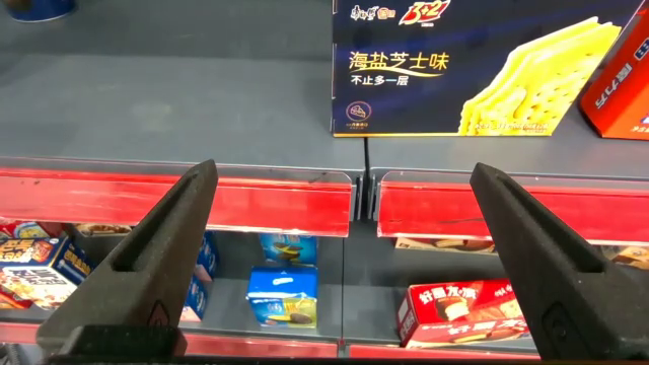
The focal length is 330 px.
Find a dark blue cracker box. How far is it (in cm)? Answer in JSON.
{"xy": [282, 288], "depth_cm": 45.5}
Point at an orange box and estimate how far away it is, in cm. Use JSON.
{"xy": [614, 102], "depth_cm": 21.8}
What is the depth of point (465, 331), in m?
0.447
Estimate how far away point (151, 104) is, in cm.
27.3
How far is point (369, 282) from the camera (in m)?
0.559
